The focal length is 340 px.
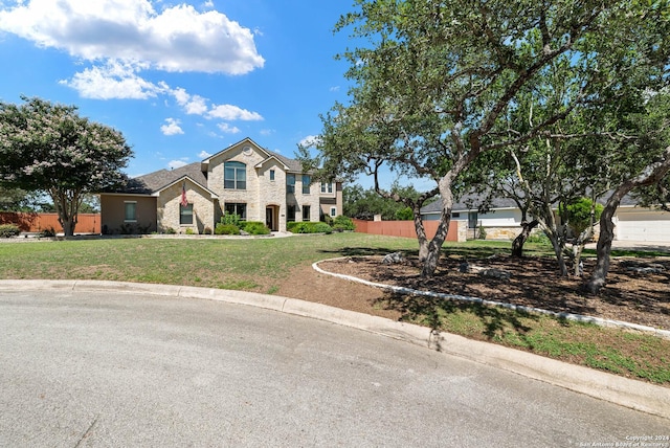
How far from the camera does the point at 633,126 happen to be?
811cm

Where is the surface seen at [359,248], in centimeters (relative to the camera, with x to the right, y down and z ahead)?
(110, 110, 1504)

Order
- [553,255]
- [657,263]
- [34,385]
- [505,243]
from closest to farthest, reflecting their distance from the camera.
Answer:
[34,385] < [657,263] < [553,255] < [505,243]

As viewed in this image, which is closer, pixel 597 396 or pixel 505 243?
pixel 597 396

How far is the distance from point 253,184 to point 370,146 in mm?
19330

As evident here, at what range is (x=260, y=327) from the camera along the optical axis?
520 centimetres

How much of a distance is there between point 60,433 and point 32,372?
146 centimetres

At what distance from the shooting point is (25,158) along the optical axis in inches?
732

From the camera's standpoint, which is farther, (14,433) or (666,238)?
(666,238)

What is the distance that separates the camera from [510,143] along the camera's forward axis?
6633 millimetres

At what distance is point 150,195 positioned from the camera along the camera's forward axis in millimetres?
23484

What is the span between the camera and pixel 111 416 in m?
2.81

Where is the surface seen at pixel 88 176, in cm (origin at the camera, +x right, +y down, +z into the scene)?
(-1447, -280, 1969)

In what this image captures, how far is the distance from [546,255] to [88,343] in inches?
577

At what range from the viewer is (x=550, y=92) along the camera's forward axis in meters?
8.28

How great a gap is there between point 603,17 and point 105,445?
7438 mm

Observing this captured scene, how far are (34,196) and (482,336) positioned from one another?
55.0 m

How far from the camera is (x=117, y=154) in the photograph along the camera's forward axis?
68.7 feet

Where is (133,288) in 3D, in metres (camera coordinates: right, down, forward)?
(-4.42, 1.41, 7.35)

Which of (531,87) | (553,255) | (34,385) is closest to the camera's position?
(34,385)

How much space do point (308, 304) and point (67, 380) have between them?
3.52 meters

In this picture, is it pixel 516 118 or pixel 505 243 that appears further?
pixel 505 243

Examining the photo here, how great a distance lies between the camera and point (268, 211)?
96.1 ft
